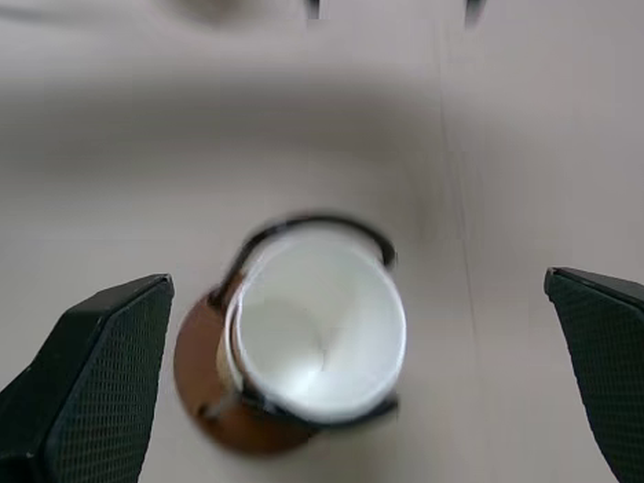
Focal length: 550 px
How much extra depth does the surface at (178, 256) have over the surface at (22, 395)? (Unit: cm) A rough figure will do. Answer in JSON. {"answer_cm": 27}
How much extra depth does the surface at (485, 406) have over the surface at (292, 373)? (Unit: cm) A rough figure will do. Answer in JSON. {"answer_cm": 5}
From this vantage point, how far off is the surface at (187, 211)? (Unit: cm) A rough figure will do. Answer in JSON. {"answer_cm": 34}
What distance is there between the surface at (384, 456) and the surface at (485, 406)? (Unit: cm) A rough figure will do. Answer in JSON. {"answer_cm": 8}
